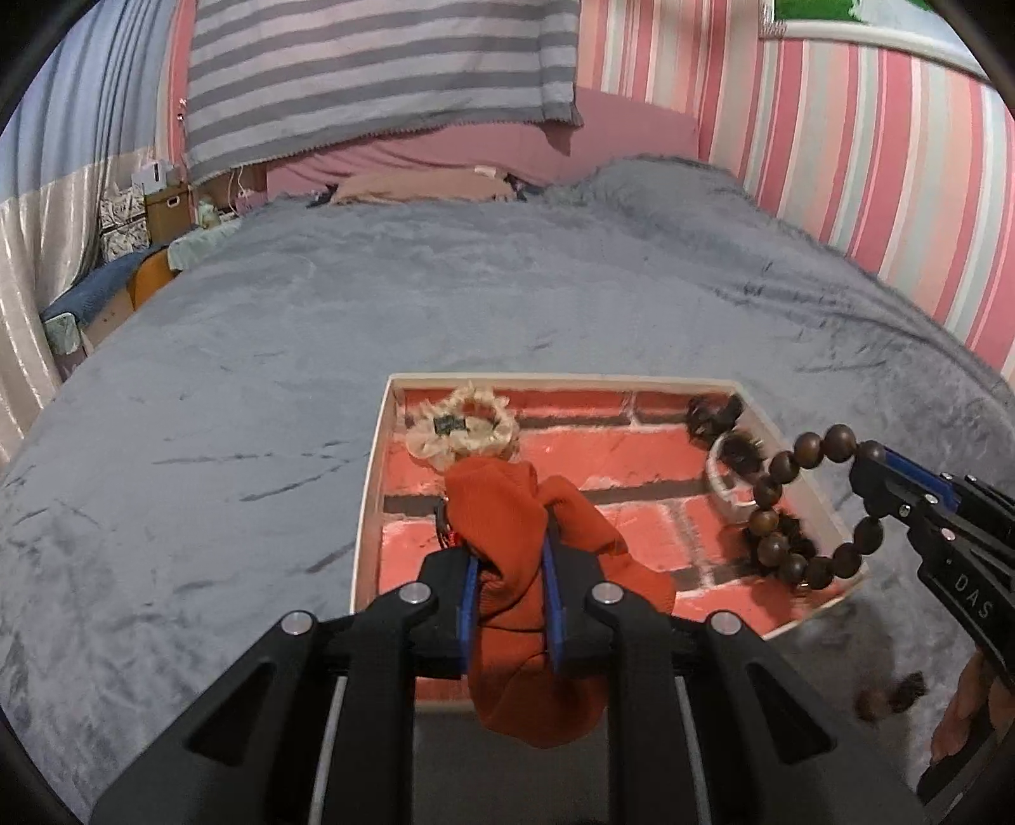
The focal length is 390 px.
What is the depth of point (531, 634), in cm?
8.7
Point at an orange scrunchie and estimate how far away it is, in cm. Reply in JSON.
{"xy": [498, 502], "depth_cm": 9.5}
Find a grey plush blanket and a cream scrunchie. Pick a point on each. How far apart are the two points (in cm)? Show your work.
Grey plush blanket: at (181, 499), depth ≈ 21.8 cm
Cream scrunchie: at (442, 436), depth ≈ 27.8 cm
Gap in the image plane ≈ 21.0 cm
Depth gap = 27.8 - 21.8 = 6.0 cm
Distance = sqrt(gap in the image plane^2 + depth gap^2) = sqrt(21.0^2 + 6.0^2) = 21.8 cm
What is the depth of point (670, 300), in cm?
59.9
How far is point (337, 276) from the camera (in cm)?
56.7
